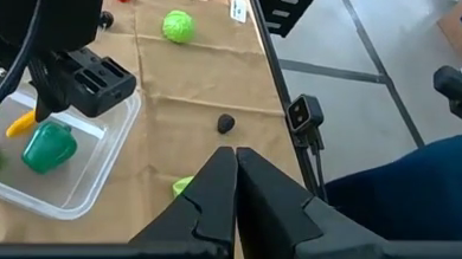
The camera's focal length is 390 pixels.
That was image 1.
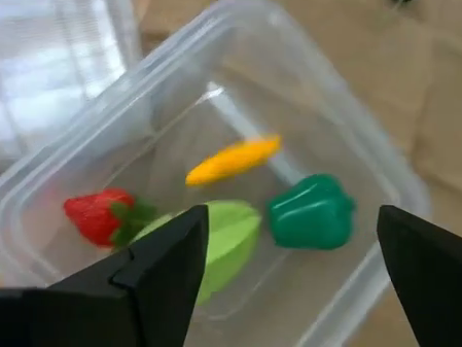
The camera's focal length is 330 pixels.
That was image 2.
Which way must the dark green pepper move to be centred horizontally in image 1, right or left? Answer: Right
